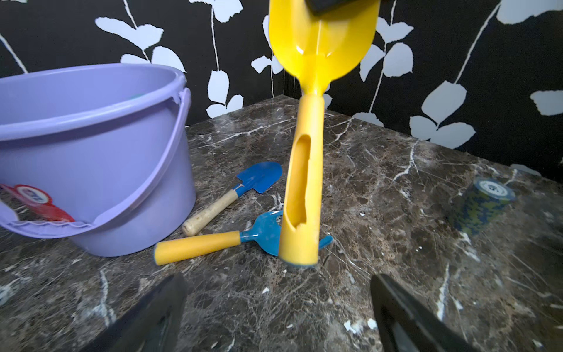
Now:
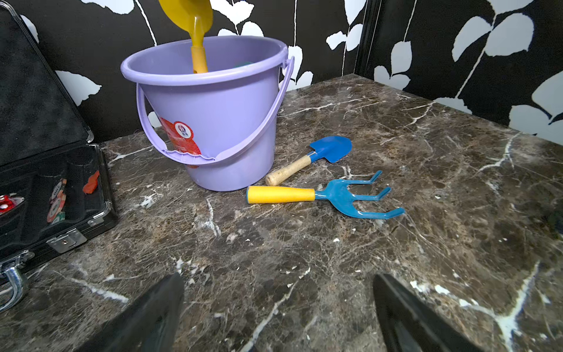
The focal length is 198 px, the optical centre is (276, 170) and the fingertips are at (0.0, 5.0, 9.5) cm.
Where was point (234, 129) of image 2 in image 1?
[117, 181]
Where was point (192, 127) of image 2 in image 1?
[46, 189]
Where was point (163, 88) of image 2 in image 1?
out of view
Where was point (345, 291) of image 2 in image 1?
out of view
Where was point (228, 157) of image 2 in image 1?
[112, 219]
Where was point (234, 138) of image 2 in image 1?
[120, 192]
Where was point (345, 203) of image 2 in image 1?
[275, 241]
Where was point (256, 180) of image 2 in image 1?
[172, 230]
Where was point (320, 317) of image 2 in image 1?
out of view
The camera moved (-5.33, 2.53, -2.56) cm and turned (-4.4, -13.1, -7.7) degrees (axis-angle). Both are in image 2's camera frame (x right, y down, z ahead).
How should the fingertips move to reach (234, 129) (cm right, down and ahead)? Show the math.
Same point in image 1: (117, 181)
Lens distortion: small
With the camera's turn undone = (117, 181) rotated by (4.4, 13.1, 7.7) degrees = (181, 150)
Parallax in x = 181 - 234 = -53 px
Pixels from centre = 181 - 276 = -95 px
Depth = (focal length * move right - pixels from centre * move ahead) / parallax = (198 * (-5.33) - (-95) * (-2.56)) / (-53) = (-1055.34 - 243.2) / (-53) = -1298.54 / (-53) = 24.5 cm
Right of the camera: about -5.3 cm
Down from the camera: about -4.7 cm
From the fingertips = (right, down, depth) - fingertips = (-5.3, -4.7, 24.5) - (0.0, 5.0, 9.5) = (-5.3, -9.7, 15.0) cm
Would the fingertips close on that exact spot? no
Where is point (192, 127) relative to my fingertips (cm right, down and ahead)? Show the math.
Same point in image 1: (46, 189)
Lens distortion: small
With the camera's turn undone = (46, 189) rotated by (4.4, 13.1, 7.7) degrees = (132, 149)
Parallax in x = 132 - 192 = -60 px
Pixels from centre = 132 - 276 = -144 px
Depth = (focal length * move right - pixels from centre * move ahead) / parallax = (198 * (-5.33) - (-144) * (-2.56)) / (-60) = (-1055.34 - 368.64) / (-60) = -1423.98 / (-60) = 23.7 cm
Right of the camera: about -10.1 cm
Down from the camera: about -4.8 cm
From the fingertips = (right, down, depth) - fingertips = (-10.1, -4.8, 23.7) - (0.0, 5.0, 9.5) = (-10.1, -9.8, 14.2) cm
Would the fingertips close on that exact spot? no
